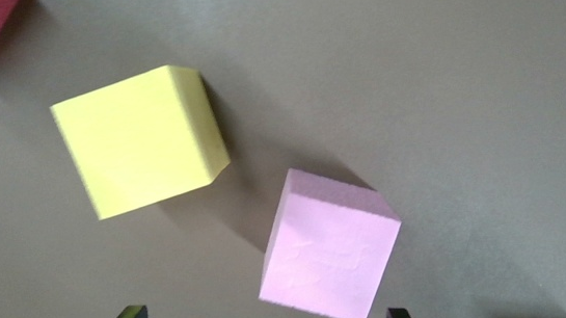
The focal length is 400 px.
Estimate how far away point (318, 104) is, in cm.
25.1
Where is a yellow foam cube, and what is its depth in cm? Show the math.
Location: (141, 136)
Opposite edges: (121, 81), (162, 198)
Size in pixels = sqrt((162 - 121)**2 + (198 - 81)**2) = 124 px
Physical size ~ 5.9 cm
Depth = focal length * physical size / size in pixels = 400 * 5.9 / 124 = 19.0 cm
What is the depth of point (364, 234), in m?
0.21
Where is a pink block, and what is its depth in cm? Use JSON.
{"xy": [335, 230], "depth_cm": 20.7}
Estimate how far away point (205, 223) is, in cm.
26.9
